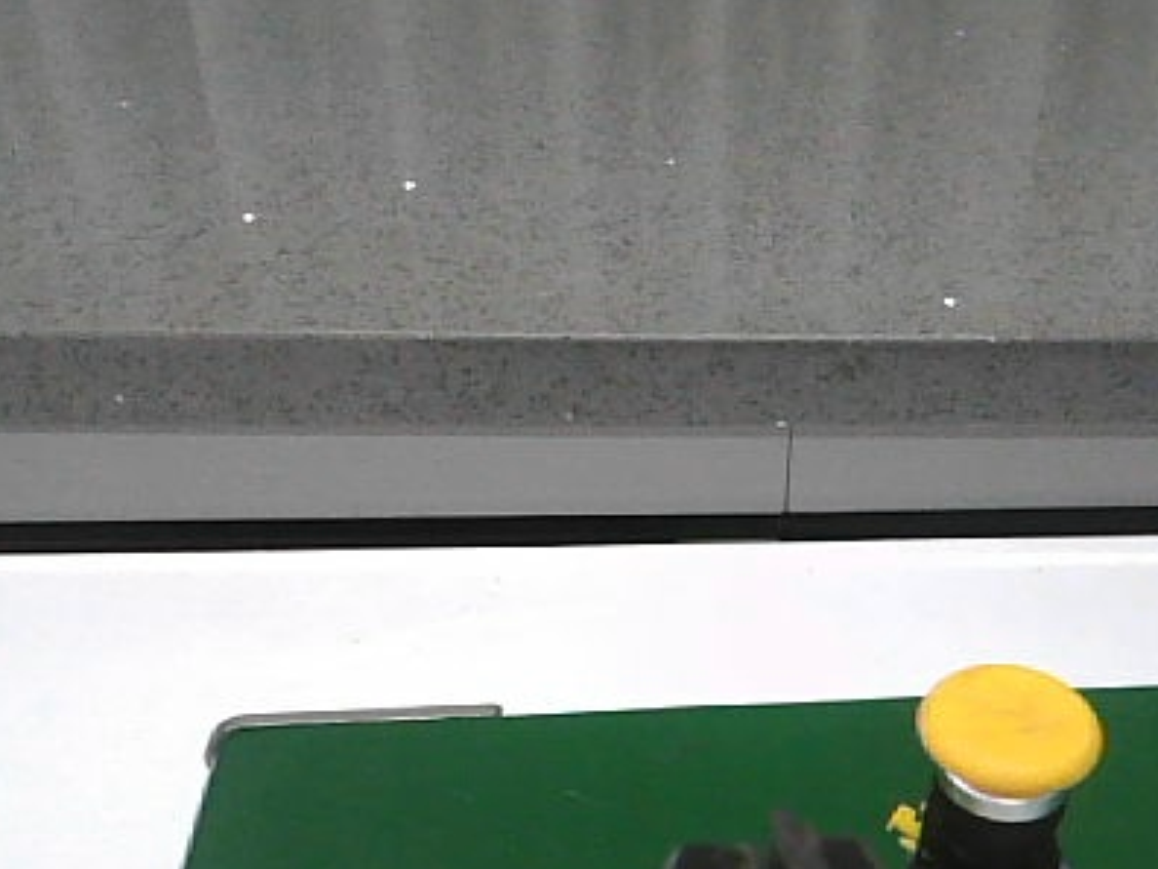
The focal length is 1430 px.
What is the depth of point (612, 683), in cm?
52.9
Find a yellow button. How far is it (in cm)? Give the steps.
Location: (1001, 727)
Opposite edges: (919, 731), (1100, 731)
Span in pixels = 1100 - 919 = 181 px
Physical span ≈ 3.7 cm
Distance from the camera = focal length * physical span / span in pixels = 1430 * 3.7 / 181 = 29.2 cm
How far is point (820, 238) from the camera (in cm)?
63.1
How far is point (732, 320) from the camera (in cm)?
55.9
